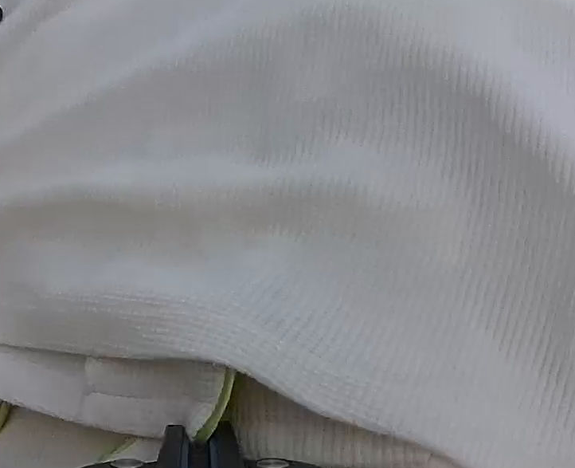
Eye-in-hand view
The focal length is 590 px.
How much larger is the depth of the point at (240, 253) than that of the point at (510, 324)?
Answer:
2.7 centimetres.
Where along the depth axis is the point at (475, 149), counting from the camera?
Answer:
16.8 centimetres.
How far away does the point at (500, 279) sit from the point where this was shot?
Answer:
15.1 centimetres.
